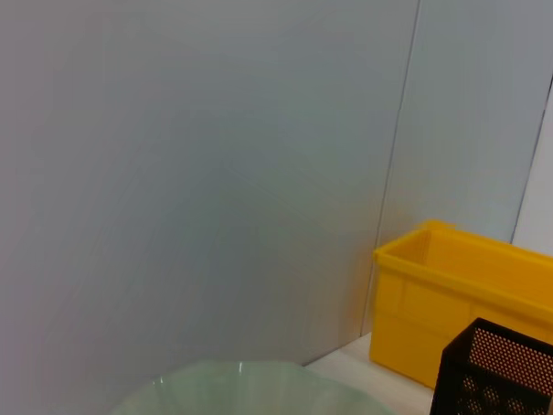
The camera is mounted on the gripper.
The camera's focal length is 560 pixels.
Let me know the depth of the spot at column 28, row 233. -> About 12.0 inches from the camera.
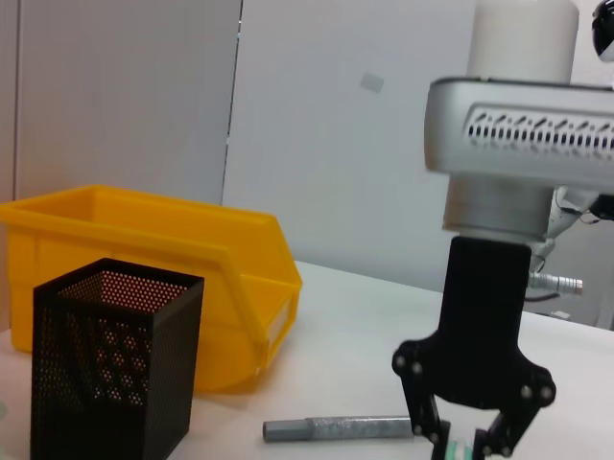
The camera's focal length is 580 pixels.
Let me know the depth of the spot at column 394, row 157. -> About 32.2 inches from the camera.
